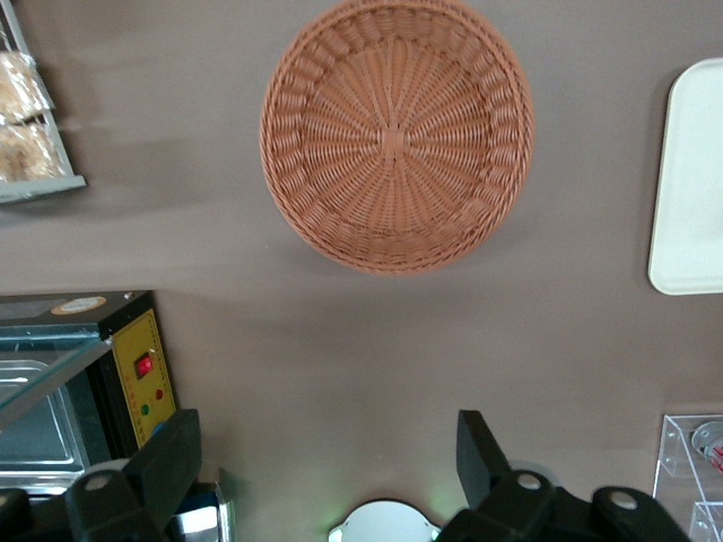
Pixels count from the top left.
Prompt: how far is the point at (254, 431) from the yellow control panel at (145, 378) in real life
a: 26.3 centimeters
b: 55.1 centimeters
c: 38.1 centimeters
d: 18.2 centimeters
Response: d

Prompt: depth of the yellow control panel at (145, 378)
a: 110.3 centimeters
b: 57.1 centimeters
Response: b

Prompt: depth from camera for the point at (444, 139)
a: 50.1 centimeters
b: 96.3 centimeters
Response: a

